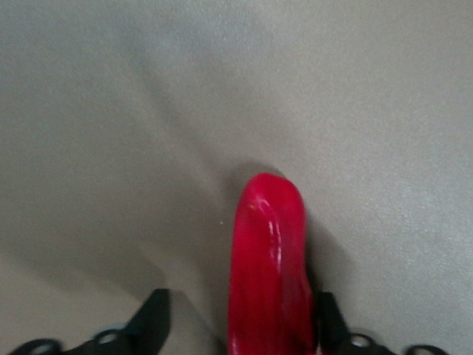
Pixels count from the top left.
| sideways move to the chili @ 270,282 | Right 13 mm |
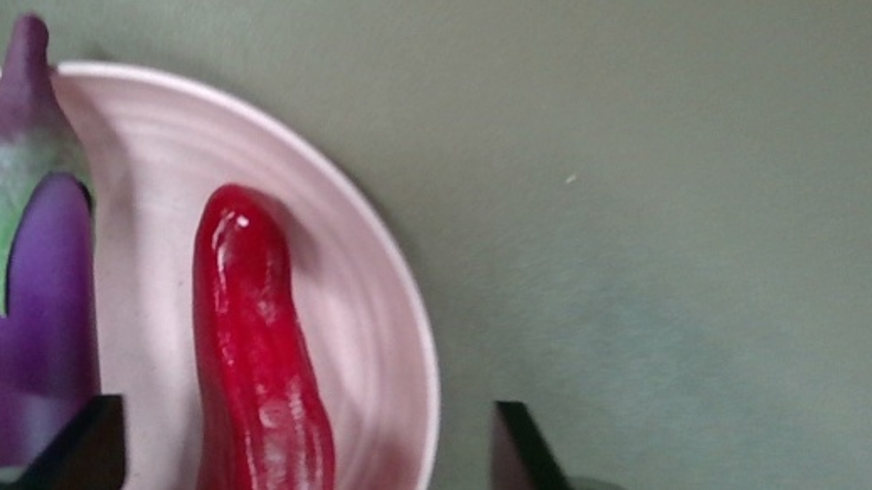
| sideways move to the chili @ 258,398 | Left 14 mm |
